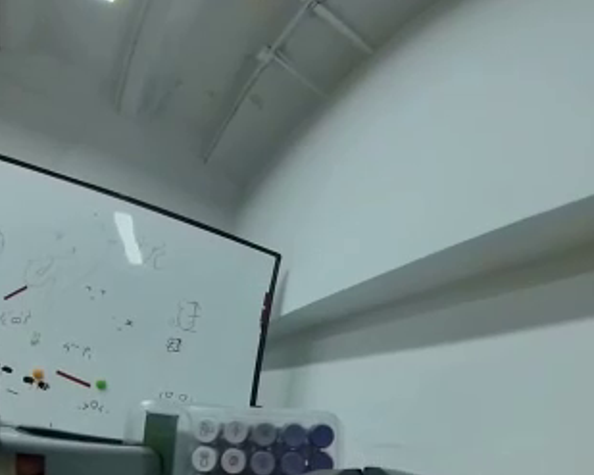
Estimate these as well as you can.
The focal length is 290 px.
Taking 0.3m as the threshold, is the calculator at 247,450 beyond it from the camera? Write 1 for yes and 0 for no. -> 0
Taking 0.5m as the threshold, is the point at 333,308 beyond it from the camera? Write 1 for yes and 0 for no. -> 1
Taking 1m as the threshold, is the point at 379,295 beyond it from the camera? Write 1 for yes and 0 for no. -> 0
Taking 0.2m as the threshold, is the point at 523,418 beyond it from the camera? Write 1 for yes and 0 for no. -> 1
